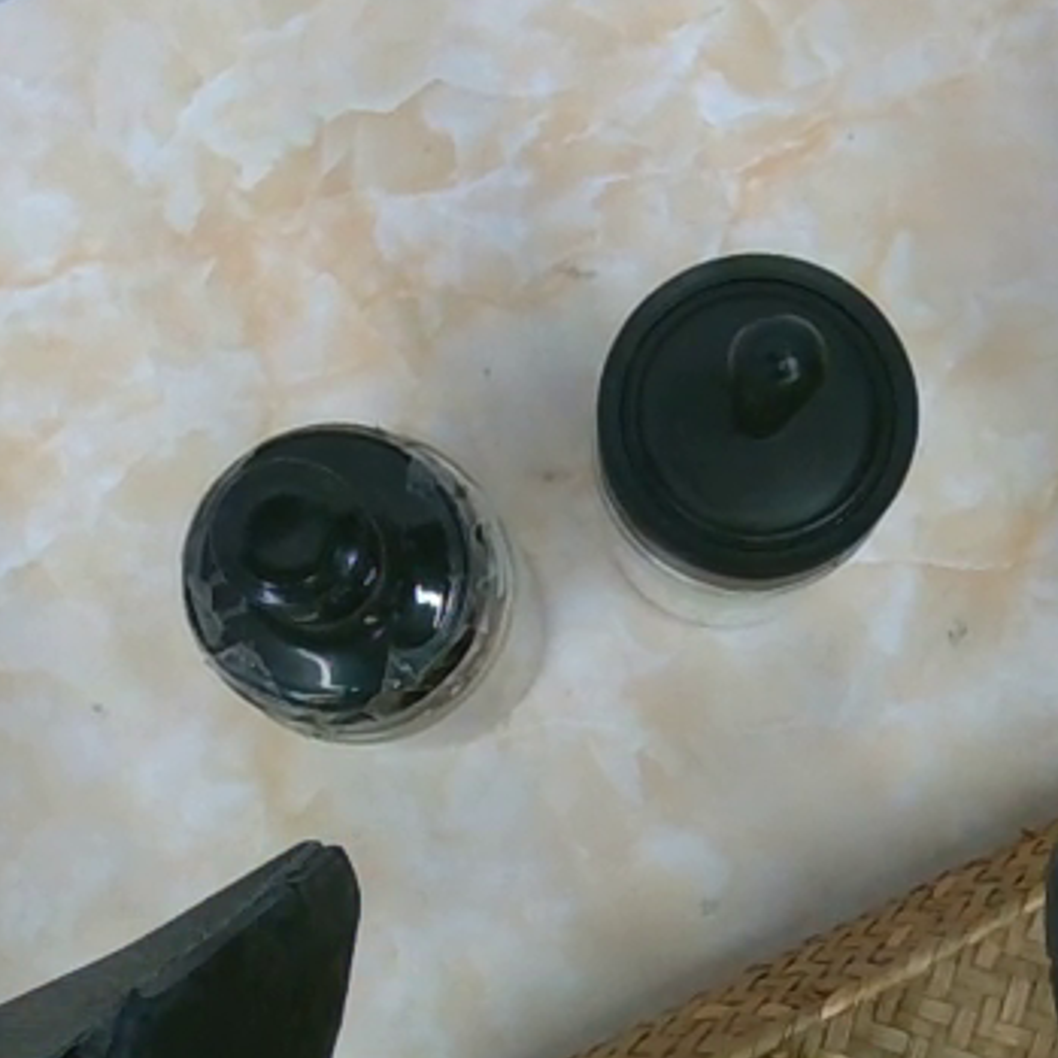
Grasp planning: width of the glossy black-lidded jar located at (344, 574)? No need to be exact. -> 6 centimeters
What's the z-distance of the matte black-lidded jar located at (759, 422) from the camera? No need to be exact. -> 23 centimeters
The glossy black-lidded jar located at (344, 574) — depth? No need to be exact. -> 22 centimeters
